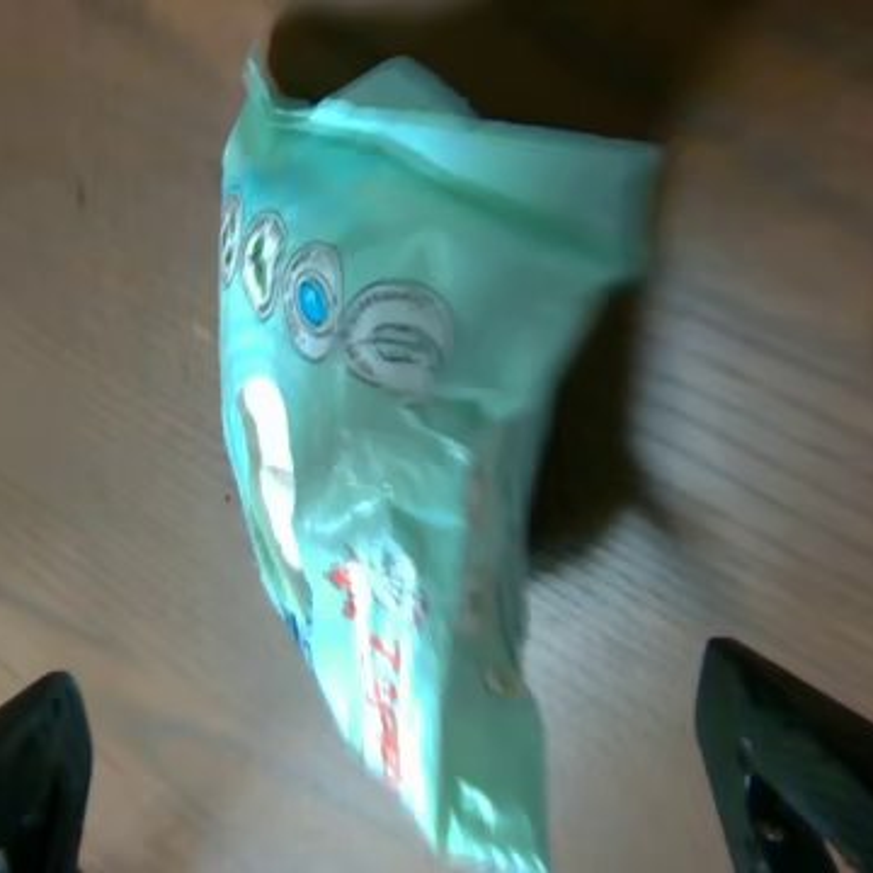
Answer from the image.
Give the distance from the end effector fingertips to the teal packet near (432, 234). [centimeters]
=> About 6.0 centimeters.
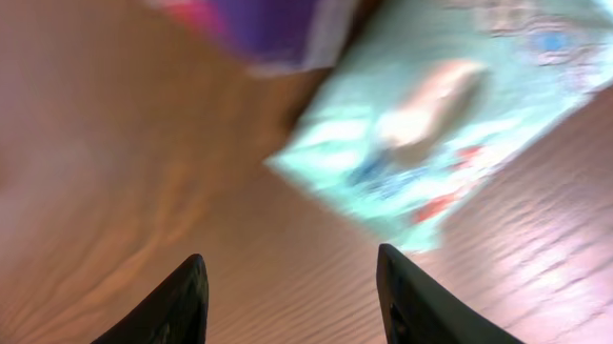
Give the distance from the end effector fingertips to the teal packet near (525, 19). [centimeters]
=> About 12.1 centimeters.
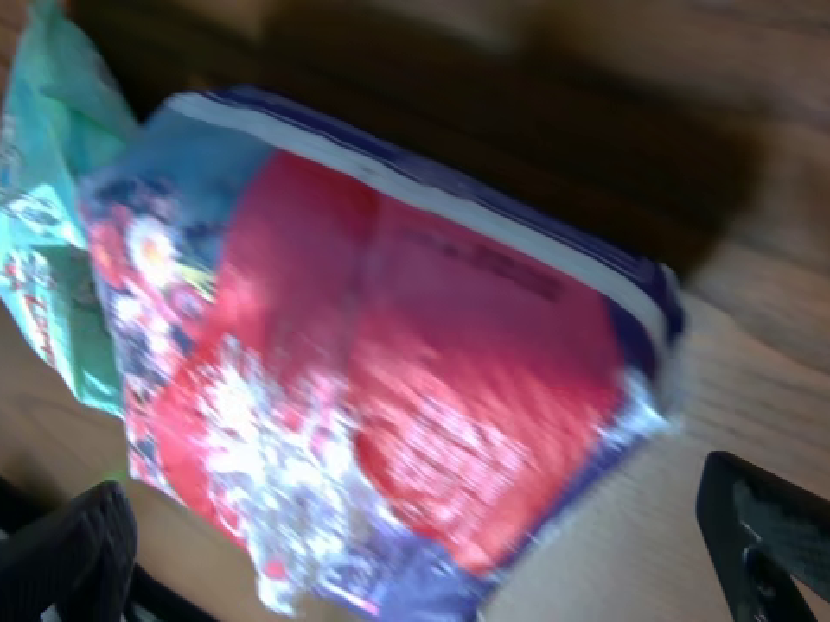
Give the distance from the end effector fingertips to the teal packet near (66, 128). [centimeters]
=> About 12.5 centimeters.
